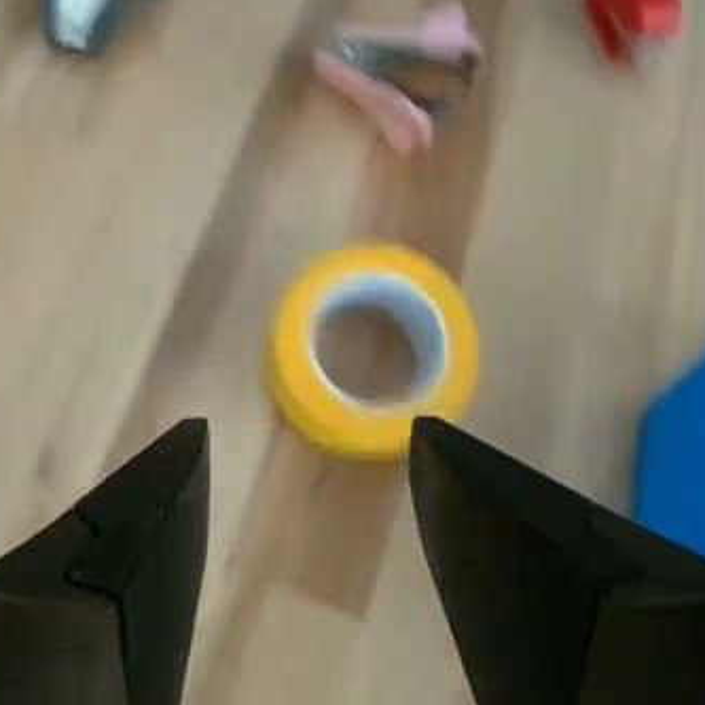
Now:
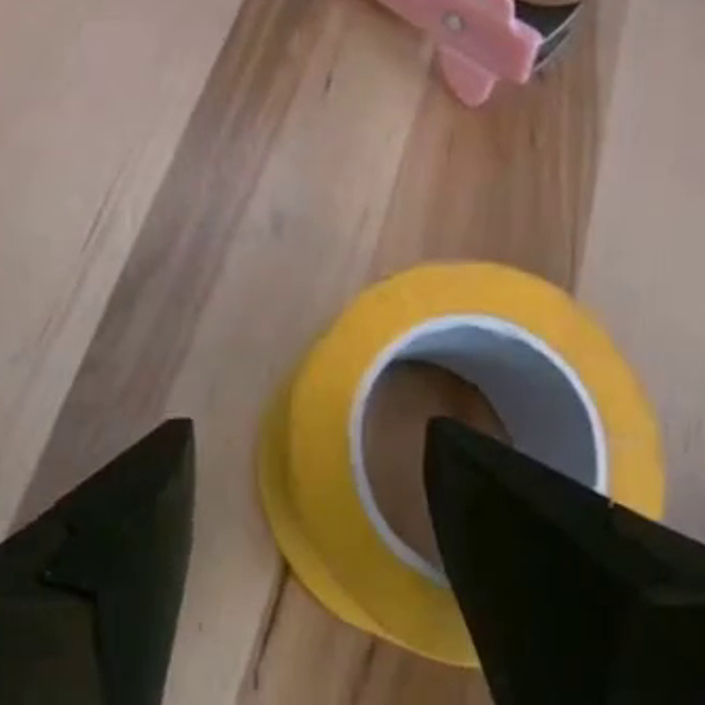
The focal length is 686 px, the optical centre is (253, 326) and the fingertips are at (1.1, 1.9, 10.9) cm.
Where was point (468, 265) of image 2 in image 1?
[383, 248]
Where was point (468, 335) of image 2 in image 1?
[383, 287]
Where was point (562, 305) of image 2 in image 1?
[432, 270]
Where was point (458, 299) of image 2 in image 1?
[374, 266]
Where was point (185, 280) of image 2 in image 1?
[225, 262]
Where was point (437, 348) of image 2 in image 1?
[369, 294]
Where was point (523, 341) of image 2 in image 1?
[412, 290]
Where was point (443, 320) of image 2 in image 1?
[365, 277]
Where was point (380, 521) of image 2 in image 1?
[330, 386]
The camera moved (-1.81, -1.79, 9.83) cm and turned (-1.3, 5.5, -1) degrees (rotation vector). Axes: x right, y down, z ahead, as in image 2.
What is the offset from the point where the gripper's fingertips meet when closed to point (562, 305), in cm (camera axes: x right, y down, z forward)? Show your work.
Match in image 1: (432, 270)
Lens distortion: small
Corrected for the turn = (432, 270) rotated by (1.3, -5.5, 1) degrees = (365, 258)
Shift in x = 365 − 562 = -197 px
Pixels from centre = 365 − 253 = 112 px
Depth = (focal length × move right − pixels from centre × move ahead) ÷ shift = (686 × (-1.81) − 112 × 9.83) ÷ (-197) = (-1241.66 − 1100.96) ÷ (-197) = -2342.62 ÷ (-197) = 11.9 cm
Right of the camera = (x − centre x) × depth ÷ focal length = (562 − 253) × 11.9 ÷ 686 = 5.4 cm
Down from the camera = (y − centre y) × depth ÷ focal length = (305 − 326) × 11.9 ÷ 686 = -0.4 cm
Offset = (right, down, depth) − fingertips = (5.4, -0.4, 11.9) − (1.1, 1.9, 10.9) = (4.3, -2.3, 1.0) cm
If I closed now, would that point be between the fingertips? no
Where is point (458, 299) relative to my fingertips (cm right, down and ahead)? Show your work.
Match in image 1: (374, 266)
Lens distortion: small
Corrected for the turn = (374, 266) rotated by (1.3, -5.5, 1) degrees = (308, 253)
Shift in x = 308 − 458 = -150 px
Pixels from centre = 308 − 253 = 55 px
Depth = (focal length × move right − pixels from centre × move ahead) ÷ shift = (686 × (-1.81) − 55 × 9.83) ÷ (-150) = (-1241.66 − 540.65) ÷ (-150) = -1782.31 ÷ (-150) = 11.9 cm
Right of the camera = (x − centre x) × depth ÷ focal length = (458 − 253) × 11.9 ÷ 686 = 3.6 cm
Down from the camera = (y − centre y) × depth ÷ focal length = (299 − 326) × 11.9 ÷ 686 = -0.5 cm
Offset = (right, down, depth) − fingertips = (3.6, -0.5, 11.9) − (1.1, 1.9, 10.9) = (2.5, -2.4, 1.0) cm
If I closed now, would that point be between the fingertips? no
